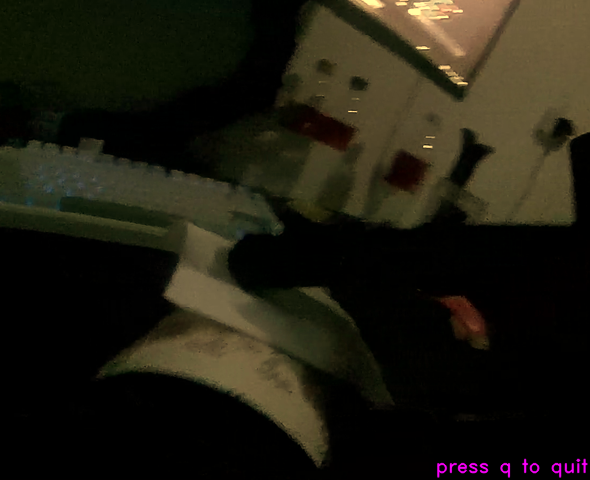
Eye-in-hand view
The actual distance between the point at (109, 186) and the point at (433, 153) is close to 20.8 inches.
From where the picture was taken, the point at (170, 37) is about 18.9 inches away.
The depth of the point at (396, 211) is 27.0 inches.
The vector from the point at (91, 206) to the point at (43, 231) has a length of 1.7 inches.
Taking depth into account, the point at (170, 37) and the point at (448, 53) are 14.3 inches apart.
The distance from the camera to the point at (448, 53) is 15.6 inches.
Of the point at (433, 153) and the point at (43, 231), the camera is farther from the point at (433, 153).
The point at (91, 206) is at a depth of 11.1 inches.
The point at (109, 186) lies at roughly 12.6 inches from the camera.
